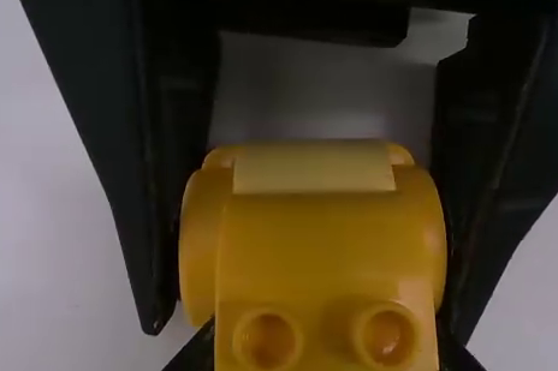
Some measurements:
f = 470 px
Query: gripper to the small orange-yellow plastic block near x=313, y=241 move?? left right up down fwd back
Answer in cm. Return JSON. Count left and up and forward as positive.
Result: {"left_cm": 0.0, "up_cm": 3.1, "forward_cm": -1.1}
